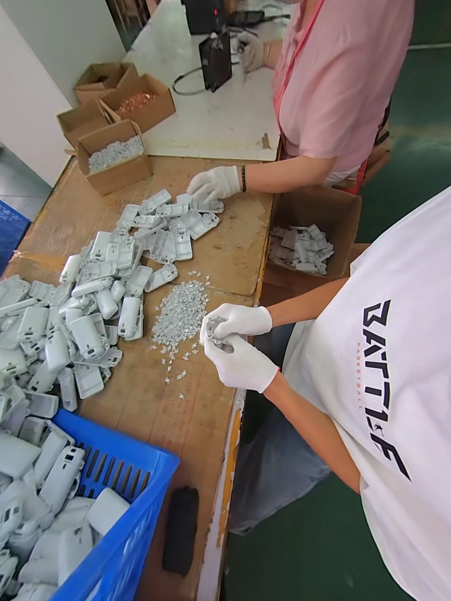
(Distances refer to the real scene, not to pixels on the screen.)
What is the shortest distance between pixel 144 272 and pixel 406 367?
0.53m

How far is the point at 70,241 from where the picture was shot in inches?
23.43

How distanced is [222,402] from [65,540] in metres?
0.30

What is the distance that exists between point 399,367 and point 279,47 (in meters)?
1.03

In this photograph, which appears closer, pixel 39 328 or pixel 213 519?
pixel 213 519

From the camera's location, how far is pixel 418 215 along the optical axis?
0.23 m

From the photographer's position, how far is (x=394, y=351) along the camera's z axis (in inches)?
9.14

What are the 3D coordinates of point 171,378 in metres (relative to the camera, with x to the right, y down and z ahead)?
(-0.122, 0.178, 0.451)

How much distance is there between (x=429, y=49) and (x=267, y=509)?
2.69m

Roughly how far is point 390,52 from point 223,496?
37.51 inches

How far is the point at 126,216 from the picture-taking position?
60.5cm

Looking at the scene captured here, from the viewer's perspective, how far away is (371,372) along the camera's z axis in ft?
0.85

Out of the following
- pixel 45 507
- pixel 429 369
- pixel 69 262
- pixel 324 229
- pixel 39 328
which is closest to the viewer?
pixel 429 369

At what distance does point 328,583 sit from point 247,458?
0.88m

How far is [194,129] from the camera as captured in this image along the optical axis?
66.0 cm

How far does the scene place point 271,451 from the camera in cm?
50.3

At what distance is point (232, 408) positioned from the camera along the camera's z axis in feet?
1.40

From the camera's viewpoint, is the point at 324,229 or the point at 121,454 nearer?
the point at 121,454

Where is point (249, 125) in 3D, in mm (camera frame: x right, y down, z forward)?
(80, -580, 658)

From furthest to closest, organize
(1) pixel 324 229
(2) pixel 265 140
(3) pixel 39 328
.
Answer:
(1) pixel 324 229 > (2) pixel 265 140 > (3) pixel 39 328

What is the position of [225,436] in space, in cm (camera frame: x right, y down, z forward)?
(0.1, 27.7, 40.6)

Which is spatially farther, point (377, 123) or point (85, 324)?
point (377, 123)

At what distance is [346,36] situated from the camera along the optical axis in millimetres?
355
